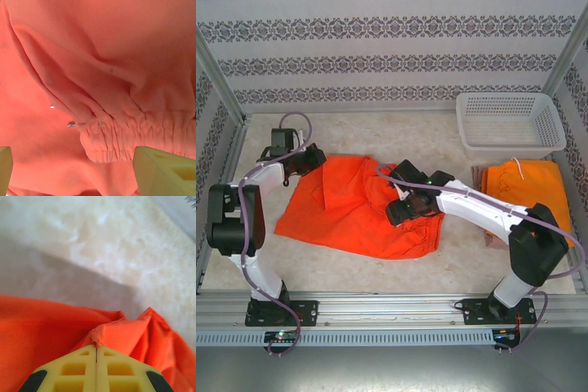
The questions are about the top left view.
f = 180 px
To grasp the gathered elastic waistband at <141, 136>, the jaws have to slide right.
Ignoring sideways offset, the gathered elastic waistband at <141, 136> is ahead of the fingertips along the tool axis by 0.04 m.
